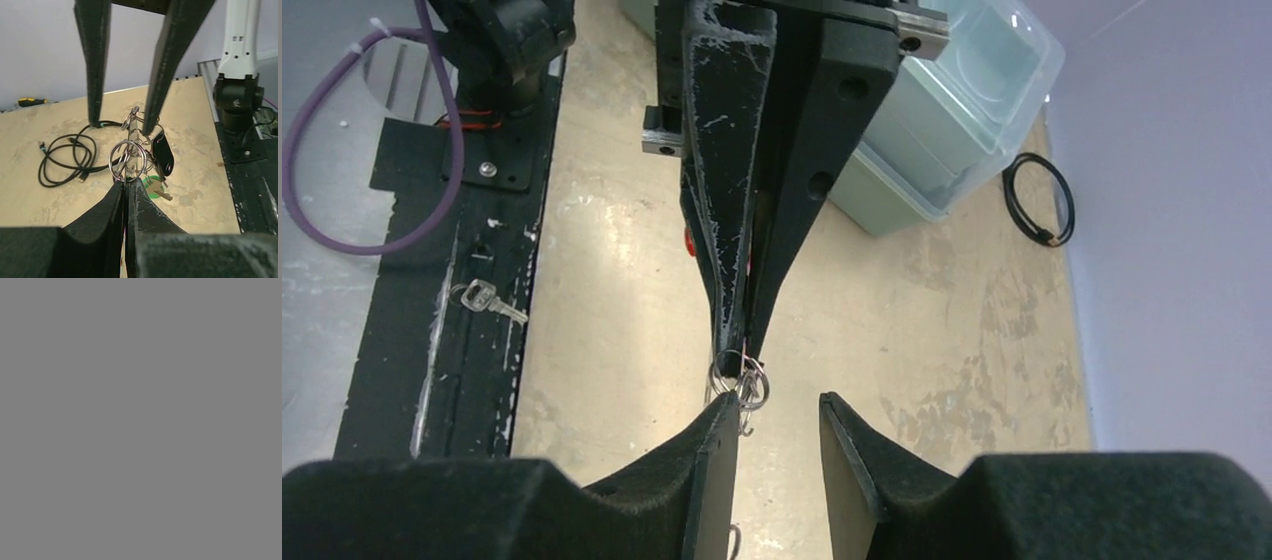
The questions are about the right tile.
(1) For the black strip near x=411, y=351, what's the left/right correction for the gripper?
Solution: Laterally, the black strip near x=411, y=351 lies away from the gripper tips by 29.4 cm to the left.
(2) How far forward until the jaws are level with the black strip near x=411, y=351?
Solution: Only counting the approach direction, the black strip near x=411, y=351 is forward of the fingertip plane by 15.3 cm.
